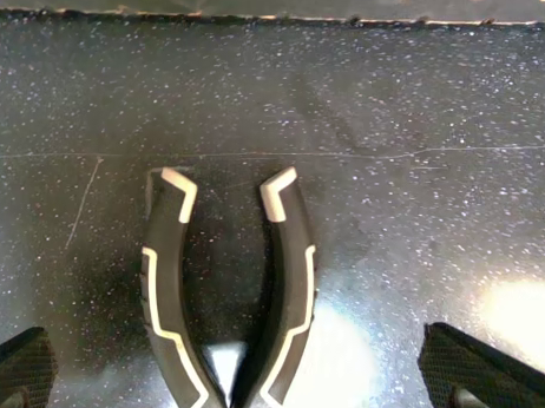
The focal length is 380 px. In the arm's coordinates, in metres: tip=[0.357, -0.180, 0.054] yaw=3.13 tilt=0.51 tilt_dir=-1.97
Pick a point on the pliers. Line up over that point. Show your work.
Pliers: at (164, 290)
Where the gripper would land: (213, 310)
Error right in the picture ≈ -0.017 m
Error up in the picture ≈ 0.010 m
Picture right, in the arm's axes = (cos(yaw), sin(yaw)) = (cos(3.13), sin(3.13)) = (-1.000, 0.012)
Picture up, in the arm's axes = (-sin(yaw), cos(yaw)) = (-0.012, -1.000)
Move = error right × picture right + error up × picture up = -0.017 × (-1.000, 0.012) + 0.010 × (-0.012, -1.000) = (0.017, -0.010) m
Goal = tip + move = (0.357, -0.180) + (0.017, -0.010) = (0.374, -0.190) m
Distance to move = √(0.017² + (-0.010)²) = 0.01972 m
Lined up to begin with (within 0.02 m)? 0.01972 < 0.02, so yes
